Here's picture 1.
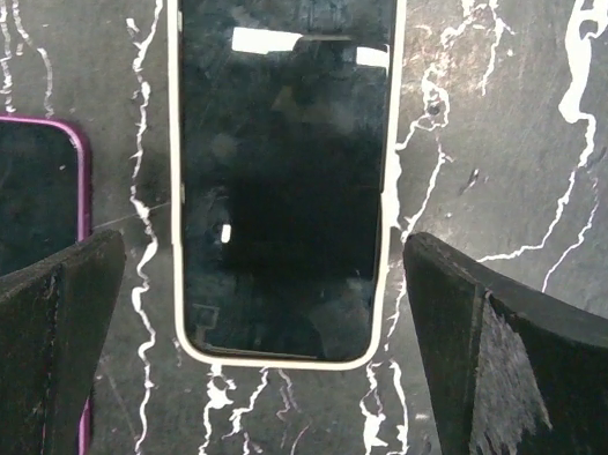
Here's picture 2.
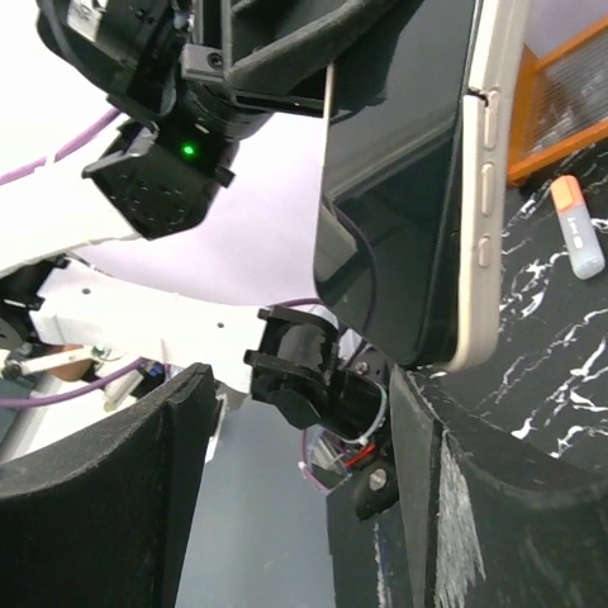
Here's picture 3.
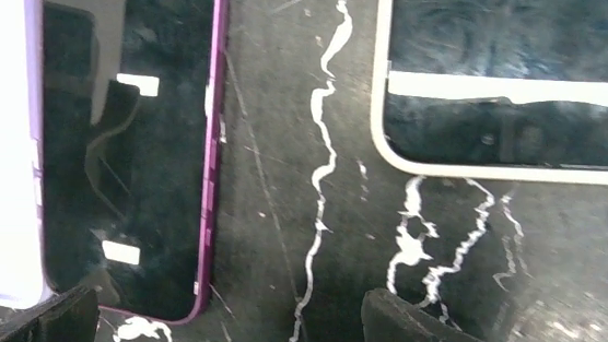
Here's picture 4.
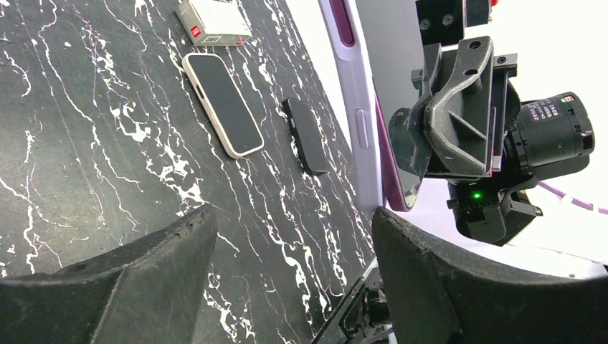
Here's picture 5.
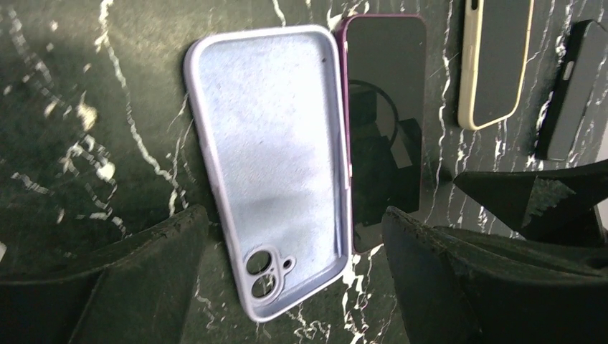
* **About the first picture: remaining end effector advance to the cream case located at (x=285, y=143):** 37mm
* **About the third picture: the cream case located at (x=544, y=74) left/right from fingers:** 80mm right
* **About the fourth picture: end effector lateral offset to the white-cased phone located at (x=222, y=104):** 101mm left
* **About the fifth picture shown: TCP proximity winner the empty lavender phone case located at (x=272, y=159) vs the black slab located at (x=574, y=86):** The empty lavender phone case
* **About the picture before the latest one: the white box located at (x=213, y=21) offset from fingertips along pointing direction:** 361mm
